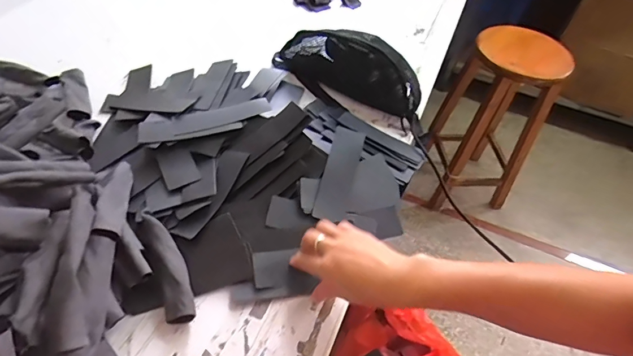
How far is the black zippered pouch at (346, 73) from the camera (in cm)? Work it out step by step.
Edges: (272, 58), (421, 93)
Real span: about 27.7 cm
Apparent span = sqrt((421 - 272)^2 + (93 - 58)^2) = 153 px
Focal length: about 410 px
Distance from the camera = focal length * real span / apparent span = 410 * 27.7 / 153 = 74.2 cm
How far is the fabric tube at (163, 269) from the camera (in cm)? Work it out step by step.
Edges: (142, 210), (185, 323)
Real span: about 14.2 cm
Apparent span = sqrt((185 - 142)^2 + (323 - 210)^2) = 121 px
Distance from the camera = focal length * real span / apparent span = 410 * 14.2 / 121 = 48.1 cm
